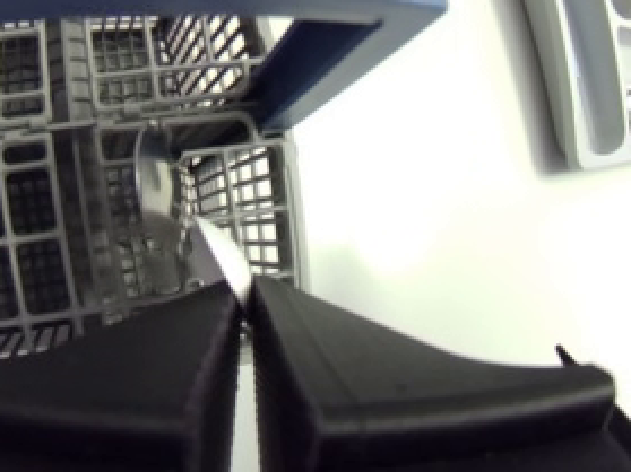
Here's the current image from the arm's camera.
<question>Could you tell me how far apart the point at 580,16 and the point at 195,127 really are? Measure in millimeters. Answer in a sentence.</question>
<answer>distance from the point at 580,16 to the point at 195,127 is roughly 404 mm</answer>
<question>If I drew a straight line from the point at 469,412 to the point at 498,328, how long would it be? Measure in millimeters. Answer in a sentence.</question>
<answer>Between the point at 469,412 and the point at 498,328, the distance is 331 mm.</answer>
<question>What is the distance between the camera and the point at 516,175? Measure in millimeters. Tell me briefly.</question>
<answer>The depth at the point at 516,175 is 358 mm.</answer>
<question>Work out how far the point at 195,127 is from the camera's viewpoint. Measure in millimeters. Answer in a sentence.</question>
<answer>The estimated depth of the point at 195,127 from the camera is 136 mm.</answer>
